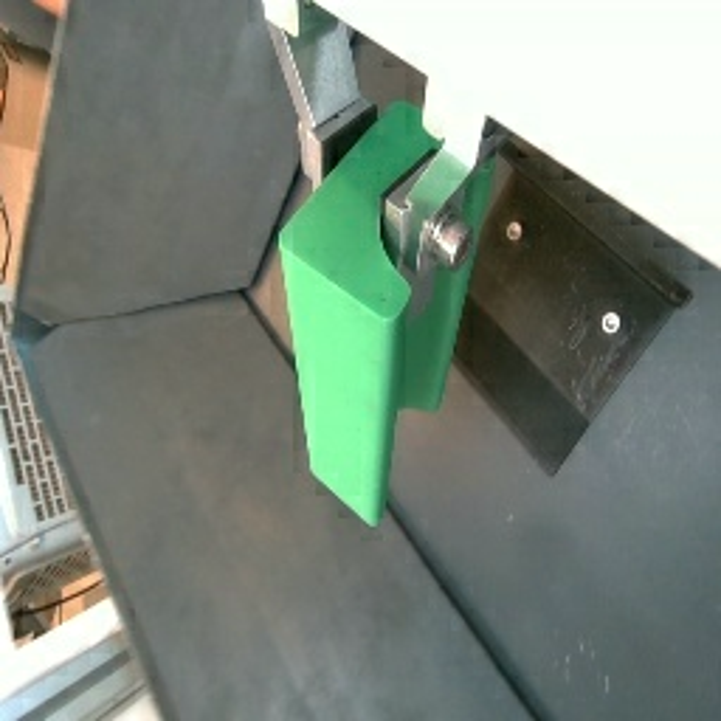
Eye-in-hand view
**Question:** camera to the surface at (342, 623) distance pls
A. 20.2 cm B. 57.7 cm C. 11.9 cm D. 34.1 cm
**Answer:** D

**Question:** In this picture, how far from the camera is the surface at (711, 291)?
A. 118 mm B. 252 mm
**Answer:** B

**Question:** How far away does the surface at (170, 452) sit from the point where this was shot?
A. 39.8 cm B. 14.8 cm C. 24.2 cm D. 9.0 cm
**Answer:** A

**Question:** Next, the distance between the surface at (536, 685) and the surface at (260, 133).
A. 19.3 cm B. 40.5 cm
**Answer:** B

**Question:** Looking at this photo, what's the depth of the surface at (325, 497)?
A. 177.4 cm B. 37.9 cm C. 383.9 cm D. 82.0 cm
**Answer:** B

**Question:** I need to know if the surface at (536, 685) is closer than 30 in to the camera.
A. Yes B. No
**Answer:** A

